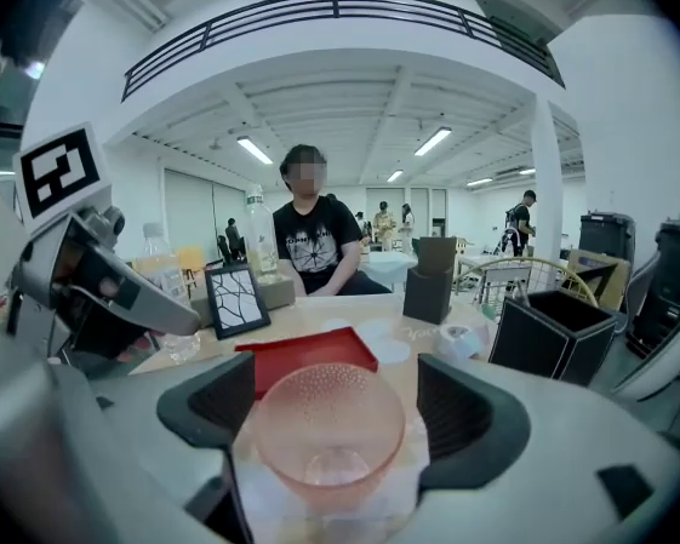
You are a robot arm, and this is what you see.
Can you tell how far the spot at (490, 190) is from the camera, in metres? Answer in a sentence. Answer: From the lens, the spot at (490, 190) is about 4.21 meters away.
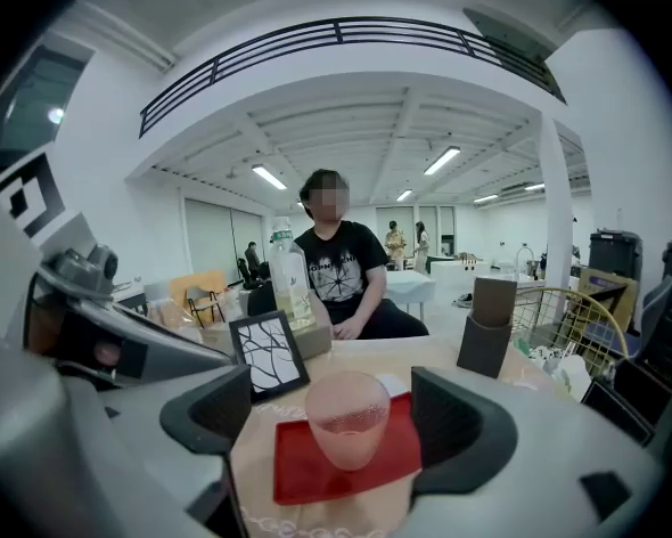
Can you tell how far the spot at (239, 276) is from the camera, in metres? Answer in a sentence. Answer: From the lens, the spot at (239, 276) is about 4.22 meters away.
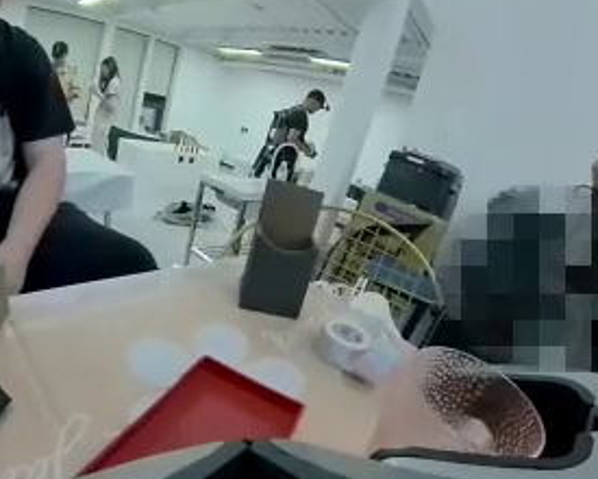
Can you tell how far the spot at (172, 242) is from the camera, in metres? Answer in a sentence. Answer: From the lens, the spot at (172, 242) is about 2.73 meters away.
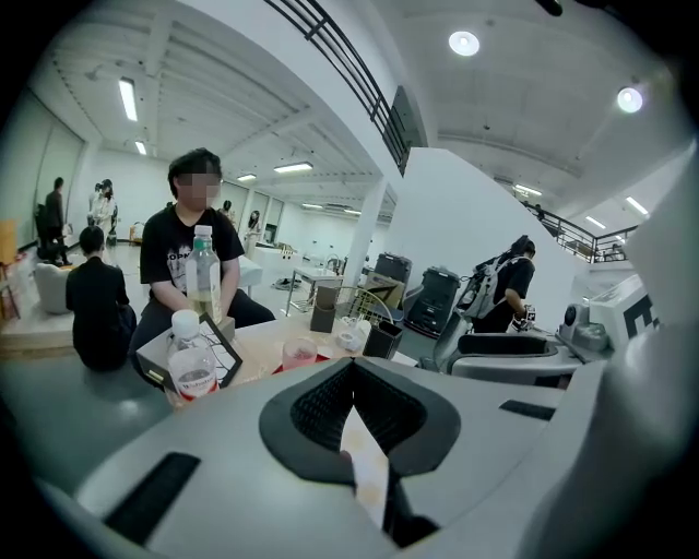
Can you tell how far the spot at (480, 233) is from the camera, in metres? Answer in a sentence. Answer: From the lens, the spot at (480, 233) is about 2.44 meters away.
